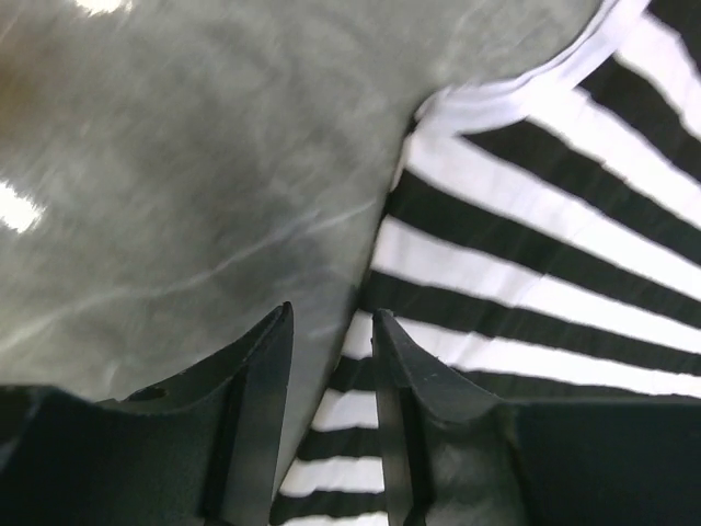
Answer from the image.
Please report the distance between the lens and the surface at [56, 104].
Approximately 10.7 cm.
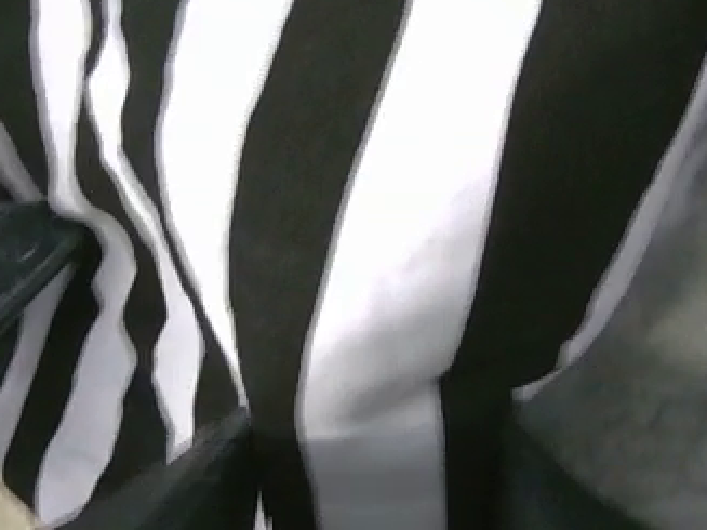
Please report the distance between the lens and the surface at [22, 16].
Approximately 21.4 cm.
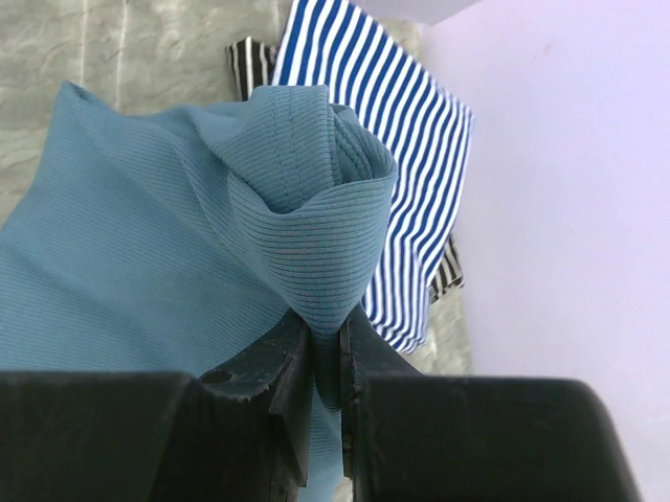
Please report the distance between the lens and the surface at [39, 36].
Approximately 19.4 cm.
